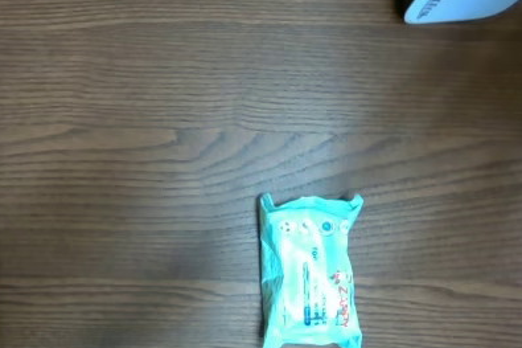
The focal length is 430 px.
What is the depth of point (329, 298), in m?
0.331
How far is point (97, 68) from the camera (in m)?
0.349
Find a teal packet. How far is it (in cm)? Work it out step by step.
Pixel: (307, 269)
Edges: (311, 197), (311, 343)
Span in the image = 343 - 197 = 146 px
Actual span ≈ 11.4 cm
Distance from the camera = focal length · actual span / span in the image = 430 · 11.4 / 146 = 33.6 cm
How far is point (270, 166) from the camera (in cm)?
35.4
